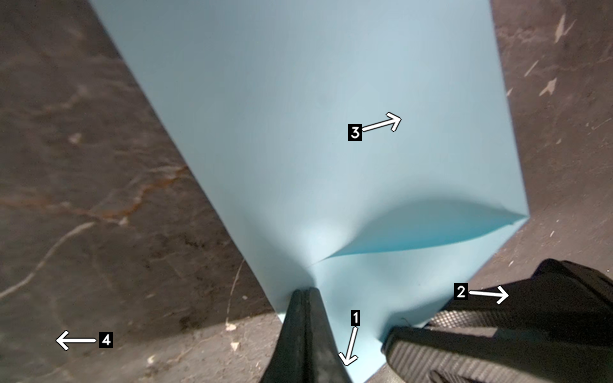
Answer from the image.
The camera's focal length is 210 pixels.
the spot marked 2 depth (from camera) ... 3 in
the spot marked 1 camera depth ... 4 in
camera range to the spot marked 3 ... 3 in
